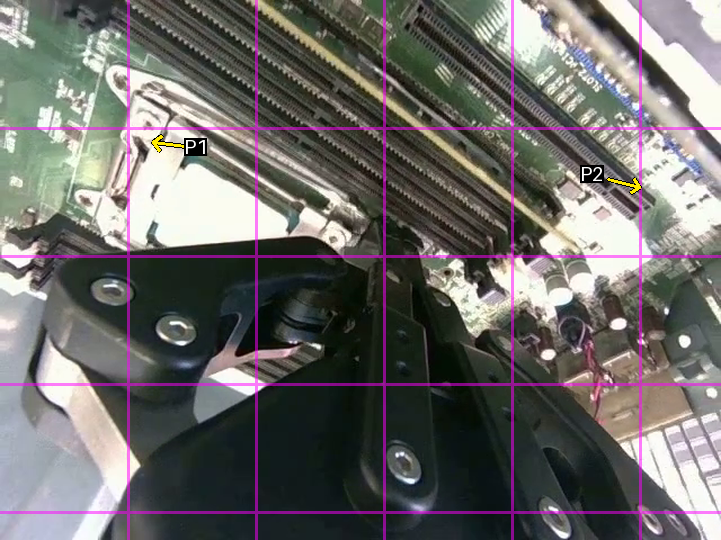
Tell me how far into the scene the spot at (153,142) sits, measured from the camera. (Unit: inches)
5.6
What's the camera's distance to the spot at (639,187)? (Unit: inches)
5.1
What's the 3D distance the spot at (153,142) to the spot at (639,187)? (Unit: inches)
5.9
